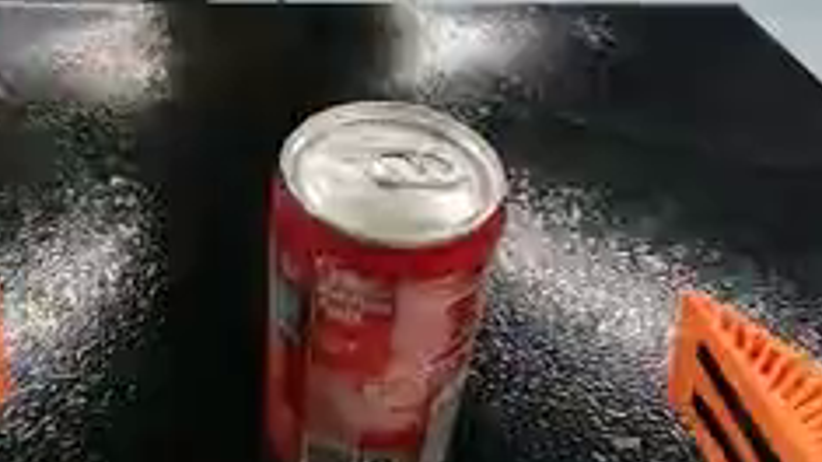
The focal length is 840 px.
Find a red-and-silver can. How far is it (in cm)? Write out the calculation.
Position in the image: (386, 187)
Edges: (271, 295), (481, 306)
Apparent span = √((481 - 271)² + (306 - 295)²) = 210 px
Physical span ≈ 5.3 cm
Depth = focal length × physical span / apparent span = 840 × 5.3 / 210 = 21.2 cm
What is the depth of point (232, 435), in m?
0.256
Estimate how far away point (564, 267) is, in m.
0.325
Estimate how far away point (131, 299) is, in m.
0.295
